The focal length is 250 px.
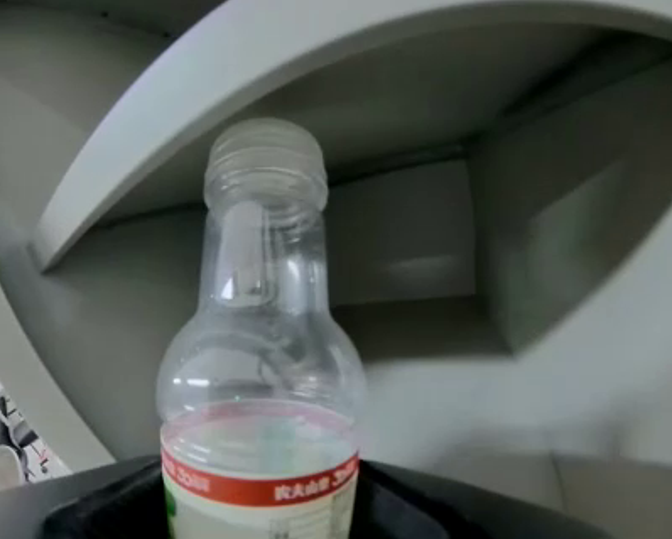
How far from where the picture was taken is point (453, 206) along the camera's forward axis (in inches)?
14.22

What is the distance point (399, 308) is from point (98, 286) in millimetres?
375

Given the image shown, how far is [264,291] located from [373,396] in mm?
207

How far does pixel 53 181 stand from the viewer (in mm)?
96

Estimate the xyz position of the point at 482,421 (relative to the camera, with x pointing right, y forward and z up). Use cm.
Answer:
(12.2, 17.5, -10.9)

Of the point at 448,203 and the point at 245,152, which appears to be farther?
the point at 448,203

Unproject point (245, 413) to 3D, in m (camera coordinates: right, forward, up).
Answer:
(-0.019, 0.049, -0.032)

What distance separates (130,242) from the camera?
0.149 m

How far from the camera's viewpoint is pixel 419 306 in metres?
0.388

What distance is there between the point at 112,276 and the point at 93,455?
11.9 cm

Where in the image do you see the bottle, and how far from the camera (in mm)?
[259,462], 43 mm

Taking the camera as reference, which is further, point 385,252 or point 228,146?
point 385,252

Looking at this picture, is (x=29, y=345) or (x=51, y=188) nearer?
(x=29, y=345)

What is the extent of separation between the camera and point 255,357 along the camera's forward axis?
0.180 ft

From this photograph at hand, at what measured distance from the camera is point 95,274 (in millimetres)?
117

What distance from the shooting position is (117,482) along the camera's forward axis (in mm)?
32

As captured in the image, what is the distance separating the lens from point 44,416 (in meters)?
0.061

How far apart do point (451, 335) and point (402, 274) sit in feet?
0.423
